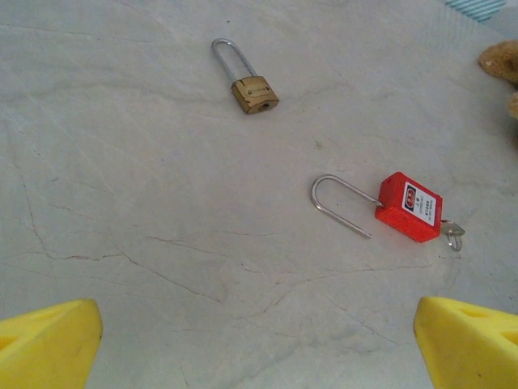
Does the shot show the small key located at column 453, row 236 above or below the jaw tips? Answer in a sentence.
The small key located at column 453, row 236 appears above the jaw tips in the shot.
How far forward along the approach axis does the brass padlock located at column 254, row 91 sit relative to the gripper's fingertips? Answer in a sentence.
Ignoring sideways offset, the brass padlock located at column 254, row 91 is ahead of the fingertips along the gripper's axis by 7.3 inches.
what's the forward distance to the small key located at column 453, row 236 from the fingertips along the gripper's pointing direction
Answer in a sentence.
The remaining forward travel before the fingers are even with the small key located at column 453, row 236 is 6.2 inches.
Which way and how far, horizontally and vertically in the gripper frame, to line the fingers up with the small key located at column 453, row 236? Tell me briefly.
Move 6.7 inches to the right and 3.0 inches down.
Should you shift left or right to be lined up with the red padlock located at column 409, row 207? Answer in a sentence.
With respect to the fingers, the red padlock located at column 409, row 207 is located on the right.
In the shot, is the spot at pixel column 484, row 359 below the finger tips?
Yes.
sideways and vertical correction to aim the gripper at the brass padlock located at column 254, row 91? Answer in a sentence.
Getting the TCP in line with the brass padlock located at column 254, row 91 takes 0.0 inches to the left and 1.5 inches up.
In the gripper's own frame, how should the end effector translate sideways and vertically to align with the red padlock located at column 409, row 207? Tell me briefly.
You'd move 4.6 inches to the right and 1.6 inches down.
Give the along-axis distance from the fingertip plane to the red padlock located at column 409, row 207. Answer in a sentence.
The forward distance from the fingertips along the gripper's axis to the red padlock located at column 409, row 207 is 5.6 inches.
